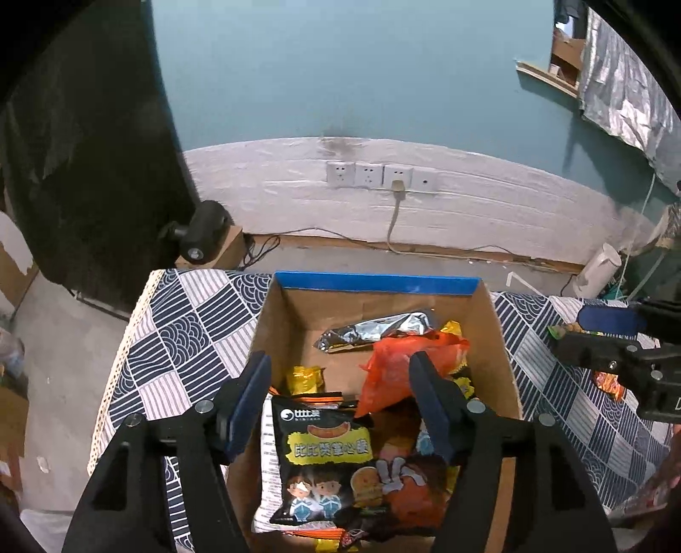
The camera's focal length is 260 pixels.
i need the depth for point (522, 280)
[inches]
33.3
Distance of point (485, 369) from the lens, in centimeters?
22.7
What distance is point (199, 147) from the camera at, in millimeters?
693
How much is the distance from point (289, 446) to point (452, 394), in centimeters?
14.0
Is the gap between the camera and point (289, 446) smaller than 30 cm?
Yes.
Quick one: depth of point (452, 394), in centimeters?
8.3
